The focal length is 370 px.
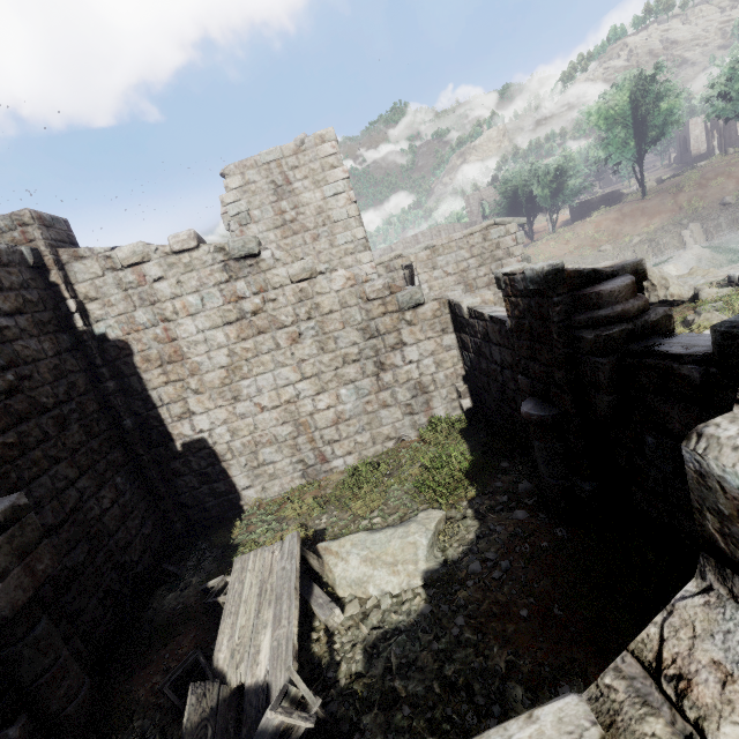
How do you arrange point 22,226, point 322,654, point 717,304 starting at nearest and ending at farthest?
point 322,654 < point 22,226 < point 717,304

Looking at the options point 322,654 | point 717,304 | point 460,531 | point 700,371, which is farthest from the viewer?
point 717,304

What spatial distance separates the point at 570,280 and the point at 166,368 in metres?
8.82

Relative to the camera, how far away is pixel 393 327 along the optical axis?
967 centimetres

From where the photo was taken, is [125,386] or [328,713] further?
[125,386]

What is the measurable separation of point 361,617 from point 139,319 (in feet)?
26.3

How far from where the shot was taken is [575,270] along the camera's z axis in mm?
4602

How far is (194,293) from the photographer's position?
8.88 m

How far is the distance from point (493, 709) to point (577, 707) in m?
3.34

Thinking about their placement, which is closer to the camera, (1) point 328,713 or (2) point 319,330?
(1) point 328,713

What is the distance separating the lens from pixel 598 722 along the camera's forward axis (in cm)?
130

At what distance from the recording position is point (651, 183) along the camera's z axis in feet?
145

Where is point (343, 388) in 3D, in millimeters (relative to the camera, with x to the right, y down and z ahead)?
(-687, 504, 9766)

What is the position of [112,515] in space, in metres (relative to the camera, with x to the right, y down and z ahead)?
(-5.46, 3.11, 7.86)

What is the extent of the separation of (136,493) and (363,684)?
704cm

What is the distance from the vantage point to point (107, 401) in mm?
8812

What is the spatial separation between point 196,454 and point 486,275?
12134 mm

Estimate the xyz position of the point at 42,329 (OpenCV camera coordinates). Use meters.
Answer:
(-6.76, -0.82, 7.63)

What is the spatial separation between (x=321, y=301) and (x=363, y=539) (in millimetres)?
5590

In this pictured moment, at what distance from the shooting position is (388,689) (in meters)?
4.36

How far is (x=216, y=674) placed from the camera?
16.8 feet

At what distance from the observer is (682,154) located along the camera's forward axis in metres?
66.4

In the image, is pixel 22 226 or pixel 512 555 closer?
pixel 512 555
